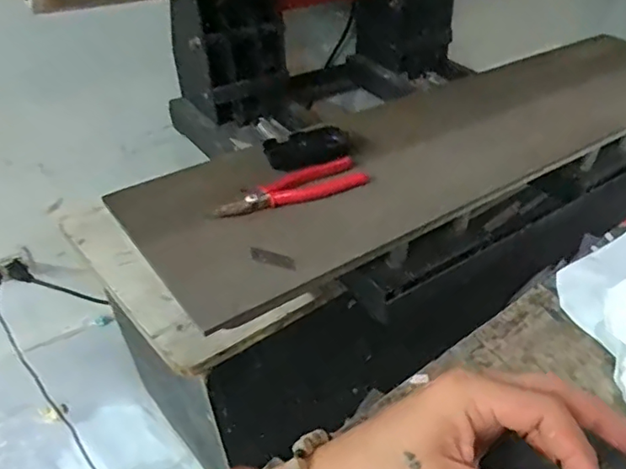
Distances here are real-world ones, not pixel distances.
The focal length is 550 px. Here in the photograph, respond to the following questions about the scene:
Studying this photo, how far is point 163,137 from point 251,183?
51.6cm

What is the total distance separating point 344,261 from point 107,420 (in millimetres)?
723

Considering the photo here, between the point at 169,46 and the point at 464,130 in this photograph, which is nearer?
the point at 464,130

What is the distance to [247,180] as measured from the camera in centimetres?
66.6

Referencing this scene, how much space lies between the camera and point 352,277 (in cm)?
71.0

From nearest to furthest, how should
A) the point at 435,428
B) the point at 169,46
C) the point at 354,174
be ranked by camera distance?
the point at 435,428 < the point at 354,174 < the point at 169,46

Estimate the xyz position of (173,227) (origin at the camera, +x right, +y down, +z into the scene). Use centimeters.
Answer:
(-14.3, -0.5, 60.8)

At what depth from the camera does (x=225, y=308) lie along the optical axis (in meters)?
0.513

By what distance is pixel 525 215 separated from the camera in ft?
2.474

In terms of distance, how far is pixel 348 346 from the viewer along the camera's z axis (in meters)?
0.741

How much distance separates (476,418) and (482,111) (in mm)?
601

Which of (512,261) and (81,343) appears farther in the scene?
(81,343)

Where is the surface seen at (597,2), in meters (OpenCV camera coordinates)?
(0.879, -0.712, 1.660)

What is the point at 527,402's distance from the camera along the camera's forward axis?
24.2 centimetres

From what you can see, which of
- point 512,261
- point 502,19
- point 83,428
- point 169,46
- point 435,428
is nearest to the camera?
point 435,428

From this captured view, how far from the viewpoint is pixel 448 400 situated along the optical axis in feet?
0.832

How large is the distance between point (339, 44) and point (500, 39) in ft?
2.197

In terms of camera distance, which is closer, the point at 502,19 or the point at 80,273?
the point at 80,273

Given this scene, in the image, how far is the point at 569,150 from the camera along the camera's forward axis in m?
0.729

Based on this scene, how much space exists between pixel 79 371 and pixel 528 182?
1.011 m

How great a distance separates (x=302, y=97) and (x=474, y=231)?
637mm

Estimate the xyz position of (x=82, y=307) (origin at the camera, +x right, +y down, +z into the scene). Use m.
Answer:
(-0.464, 0.155, 1.201)

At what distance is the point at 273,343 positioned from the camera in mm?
705
